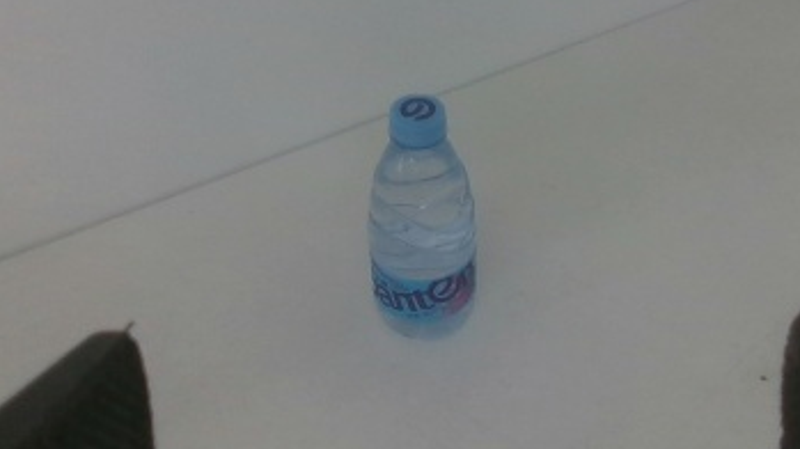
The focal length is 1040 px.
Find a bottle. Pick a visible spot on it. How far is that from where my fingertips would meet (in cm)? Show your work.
Where the fingertips would meet: at (479, 383), depth ≈ 11.9 cm
Bottle: at (422, 209), depth ≈ 56.8 cm
Forward = object depth - fingertip depth = 56.8 - 11.9 = 44.9 cm
Right of the fingertips ≈ -1.7 cm
Down from the fingertips ≈ 1.3 cm
Straight-line distance = √(forward² + right² + down²) = √(44.9² + (-1.7)² + 1.3²) = 45.0 cm
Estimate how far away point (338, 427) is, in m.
0.601
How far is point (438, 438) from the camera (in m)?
0.594
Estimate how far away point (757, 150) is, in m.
0.772
